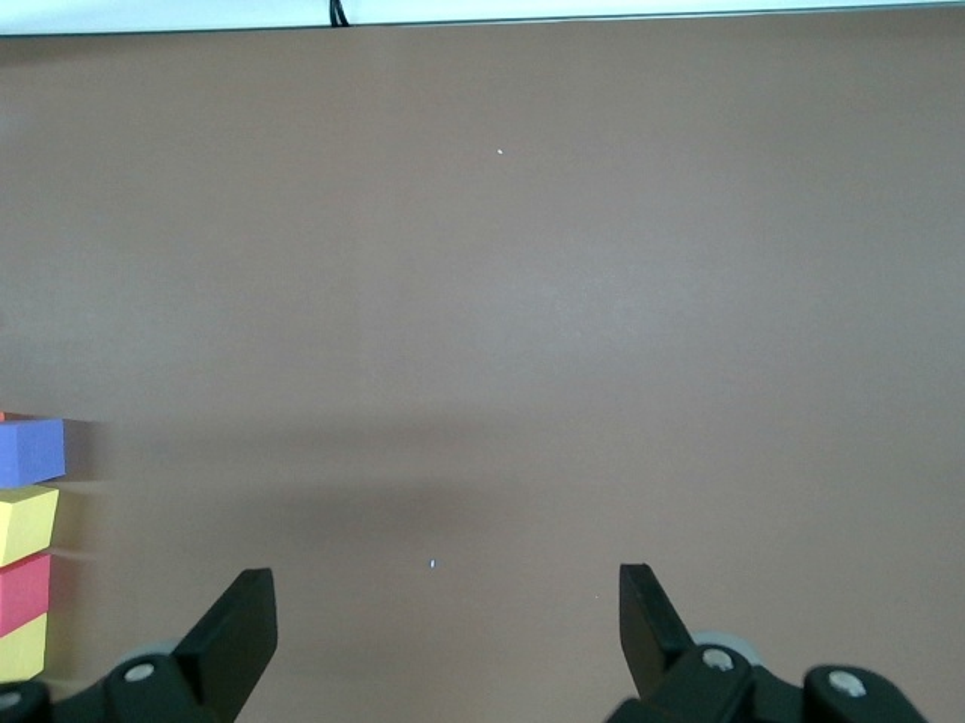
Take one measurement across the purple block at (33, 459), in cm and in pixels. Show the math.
Physical size ≈ 6.2 cm
Edges: (33, 420), (33, 484)
Apparent size = 484 - 420 = 64 px
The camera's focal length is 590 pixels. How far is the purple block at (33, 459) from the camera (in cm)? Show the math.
Distance = focal length · physical size / apparent size = 590 · 6.2 / 64 = 57.2 cm
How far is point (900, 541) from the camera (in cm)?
59.1
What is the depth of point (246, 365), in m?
0.604
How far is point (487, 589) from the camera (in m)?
0.602
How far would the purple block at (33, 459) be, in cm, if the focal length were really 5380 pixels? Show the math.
Distance = focal length · physical size / apparent size = 5380 · 6.2 / 64 = 521.2 cm
